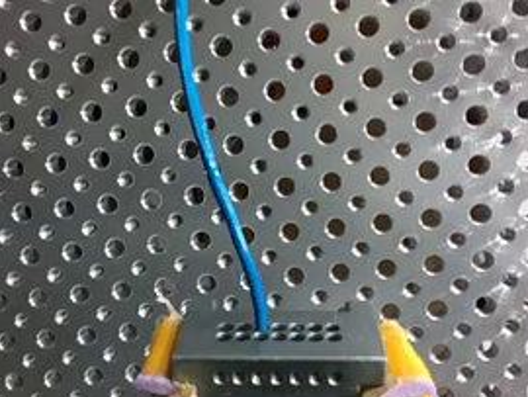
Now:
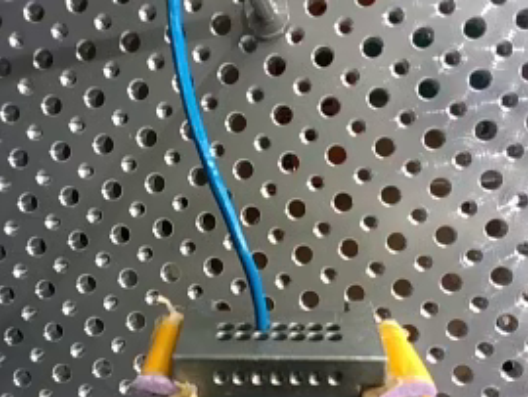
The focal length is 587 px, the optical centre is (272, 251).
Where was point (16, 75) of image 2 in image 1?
out of view
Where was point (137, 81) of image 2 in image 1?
out of view
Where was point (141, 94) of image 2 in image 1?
out of view
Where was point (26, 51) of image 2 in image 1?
out of view
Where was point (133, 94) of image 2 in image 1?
out of view
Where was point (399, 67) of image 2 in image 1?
out of view
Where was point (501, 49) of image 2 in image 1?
out of view
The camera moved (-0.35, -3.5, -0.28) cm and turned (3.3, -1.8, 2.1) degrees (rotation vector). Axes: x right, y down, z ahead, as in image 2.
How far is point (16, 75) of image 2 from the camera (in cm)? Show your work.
Same point in image 1: out of view, so can't triangulate
Depth by eye ~ 25.4 cm
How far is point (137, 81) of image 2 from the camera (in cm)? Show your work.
Same point in image 1: out of view, so can't triangulate
Depth by eye ~ 24.9 cm
